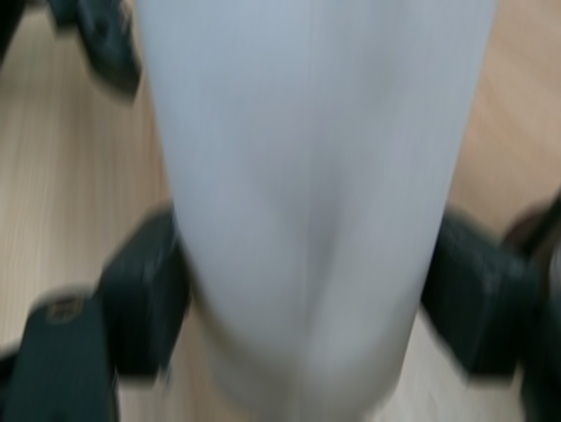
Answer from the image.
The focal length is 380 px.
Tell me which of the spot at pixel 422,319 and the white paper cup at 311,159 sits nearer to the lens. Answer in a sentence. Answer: The white paper cup at 311,159 is nearer the lens.
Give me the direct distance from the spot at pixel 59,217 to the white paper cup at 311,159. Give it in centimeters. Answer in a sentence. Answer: I'd say 21.1 cm.
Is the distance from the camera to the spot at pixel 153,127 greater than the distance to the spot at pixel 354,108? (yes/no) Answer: yes
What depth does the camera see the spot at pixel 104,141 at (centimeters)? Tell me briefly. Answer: Roughly 25.4 cm.
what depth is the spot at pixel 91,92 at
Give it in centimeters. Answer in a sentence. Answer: It's roughly 28.9 cm from the lens.
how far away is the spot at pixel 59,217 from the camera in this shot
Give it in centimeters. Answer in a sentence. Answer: The depth is 21.8 cm.
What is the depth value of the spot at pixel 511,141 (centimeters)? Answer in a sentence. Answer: The spot at pixel 511,141 sits about 23.6 cm away.
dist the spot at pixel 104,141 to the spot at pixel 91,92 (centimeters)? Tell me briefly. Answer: Around 6.3 cm, point to point.
